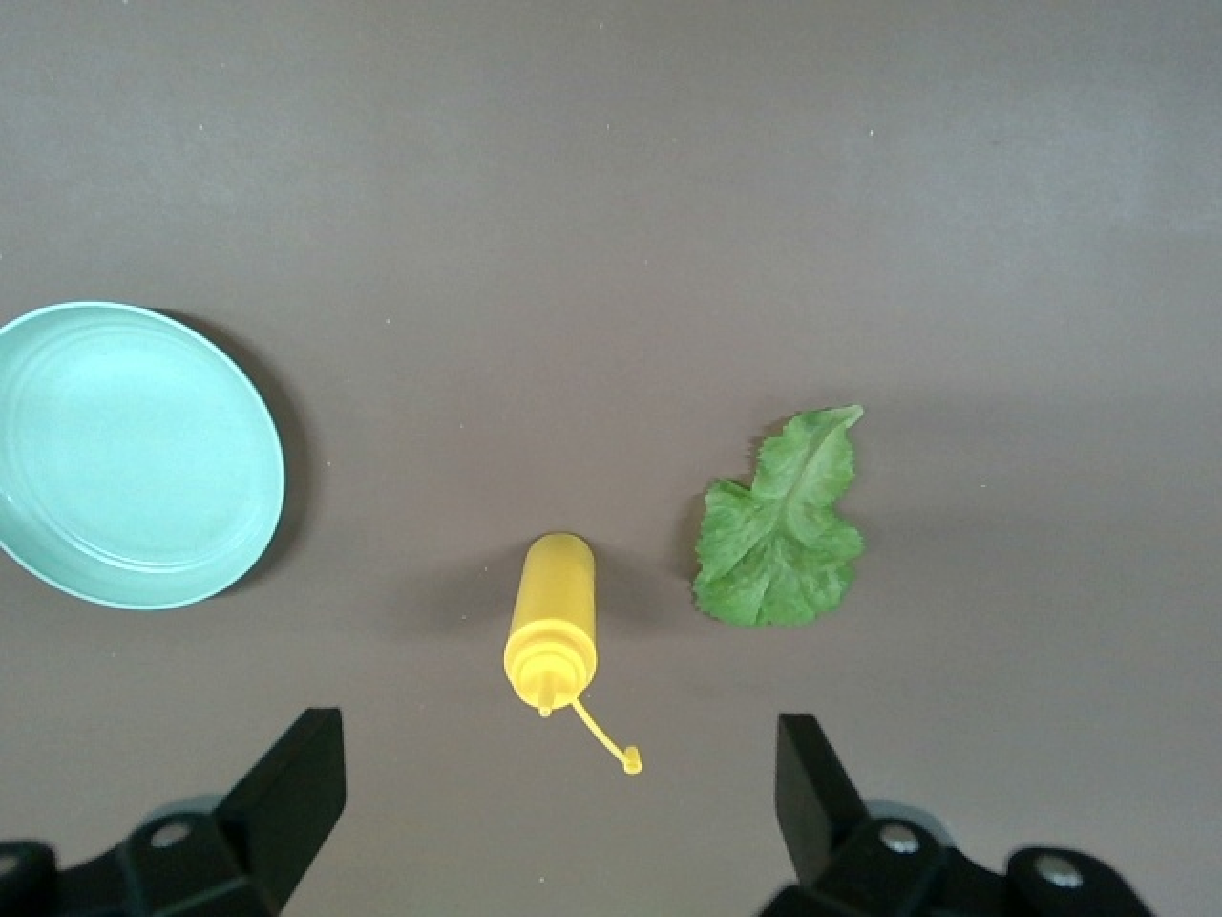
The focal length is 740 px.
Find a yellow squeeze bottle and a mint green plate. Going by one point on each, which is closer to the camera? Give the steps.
Yellow squeeze bottle: pixel (548, 650), depth ≈ 36.6 cm
Mint green plate: pixel (142, 459), depth ≈ 47.5 cm
Comparison: 36.6 < 47.5
Answer: yellow squeeze bottle
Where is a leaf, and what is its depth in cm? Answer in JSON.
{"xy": [778, 553], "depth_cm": 50.4}
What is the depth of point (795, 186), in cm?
45.0
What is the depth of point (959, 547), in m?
0.518
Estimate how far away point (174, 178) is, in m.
0.437
